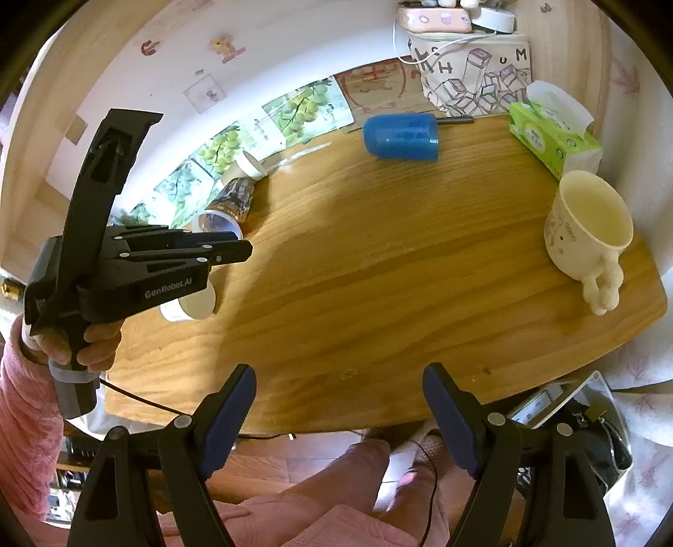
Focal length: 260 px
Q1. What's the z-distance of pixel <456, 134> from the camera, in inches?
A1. 12.6

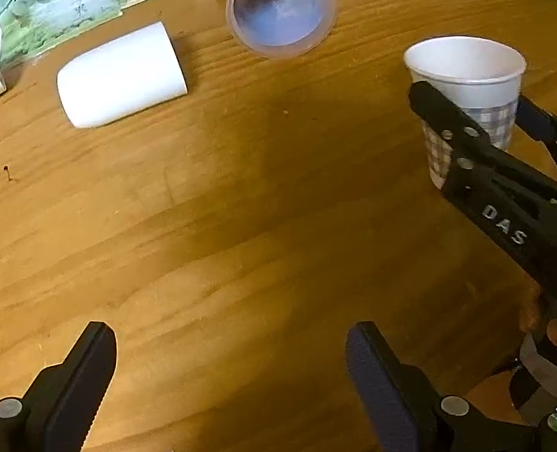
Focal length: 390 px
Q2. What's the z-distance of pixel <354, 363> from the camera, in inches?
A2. 4.4

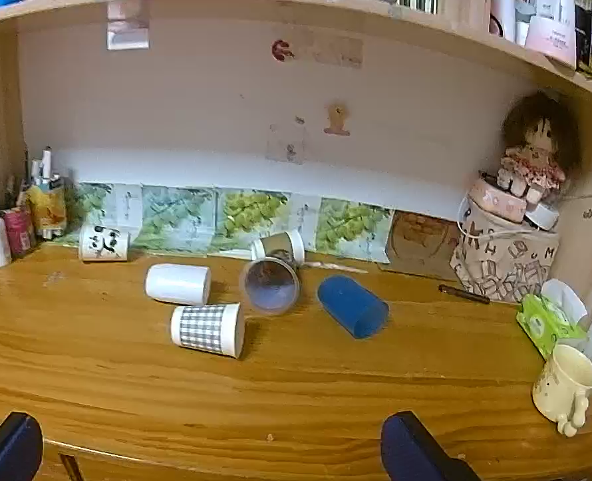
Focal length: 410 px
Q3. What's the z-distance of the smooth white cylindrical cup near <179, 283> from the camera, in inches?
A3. 22.3

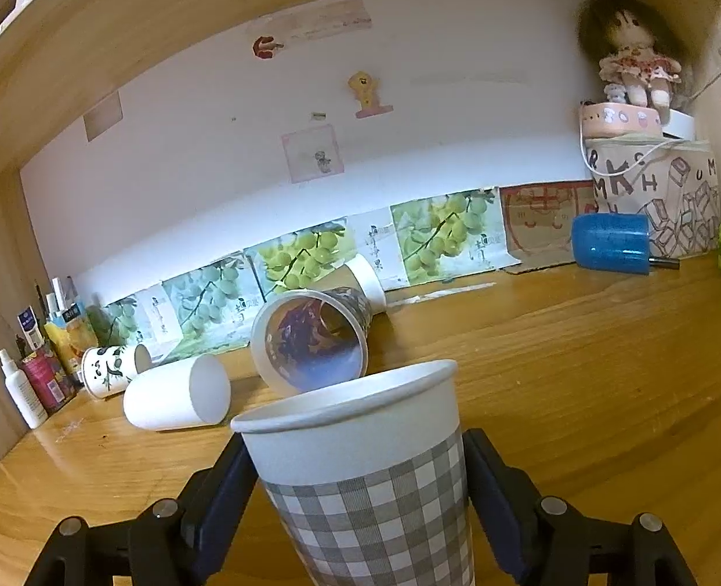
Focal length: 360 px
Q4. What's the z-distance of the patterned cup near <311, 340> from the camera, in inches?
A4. 12.6

